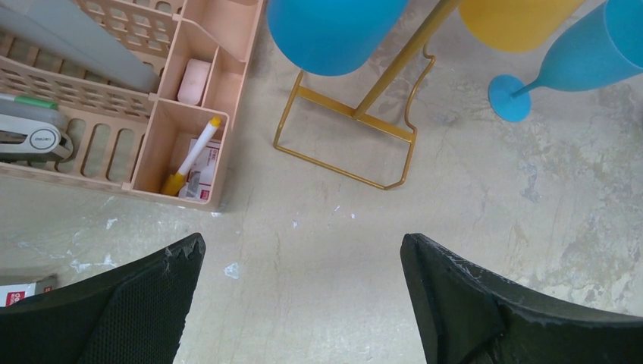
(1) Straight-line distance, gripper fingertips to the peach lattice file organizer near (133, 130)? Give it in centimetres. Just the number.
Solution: 29.3
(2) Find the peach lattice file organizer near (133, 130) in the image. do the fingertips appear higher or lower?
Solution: Lower.
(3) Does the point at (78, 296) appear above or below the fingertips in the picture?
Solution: Below.
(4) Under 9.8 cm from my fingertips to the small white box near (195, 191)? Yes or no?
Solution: No.
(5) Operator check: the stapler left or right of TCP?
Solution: left
